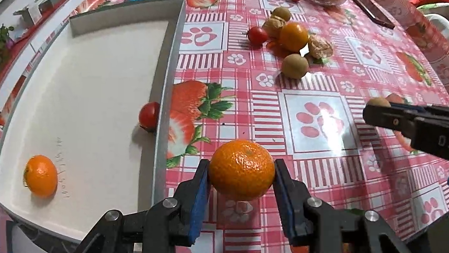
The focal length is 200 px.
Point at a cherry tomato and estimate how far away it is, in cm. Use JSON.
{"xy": [257, 35], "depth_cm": 21.4}
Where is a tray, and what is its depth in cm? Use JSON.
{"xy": [110, 63], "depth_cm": 19.4}
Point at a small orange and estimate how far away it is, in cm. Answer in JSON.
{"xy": [241, 169], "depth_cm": 9.7}
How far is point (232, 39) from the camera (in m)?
0.228
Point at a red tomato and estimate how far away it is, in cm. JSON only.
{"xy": [148, 115], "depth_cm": 13.8}
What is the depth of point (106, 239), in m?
0.049
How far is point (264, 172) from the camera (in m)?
0.100
